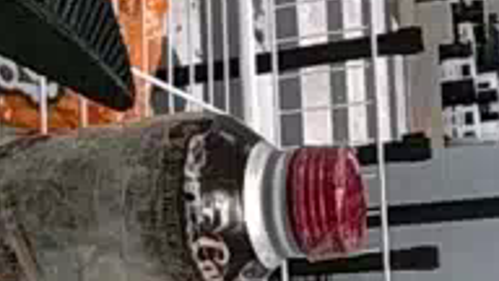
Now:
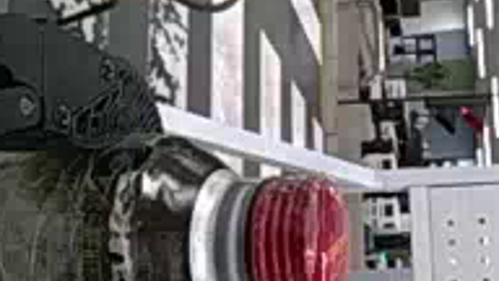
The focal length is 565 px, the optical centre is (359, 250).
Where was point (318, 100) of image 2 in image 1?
out of view
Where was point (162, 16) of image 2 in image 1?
out of view
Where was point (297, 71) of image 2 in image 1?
out of view
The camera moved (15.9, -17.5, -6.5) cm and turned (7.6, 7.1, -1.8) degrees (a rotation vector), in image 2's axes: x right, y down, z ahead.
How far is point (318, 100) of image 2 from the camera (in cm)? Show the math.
Same point in image 1: out of view, so can't triangulate
Depth by eye ≈ 663.6 cm
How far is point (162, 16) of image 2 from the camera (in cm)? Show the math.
Same point in image 1: out of view, so can't triangulate
Depth by eye ≈ 280.8 cm
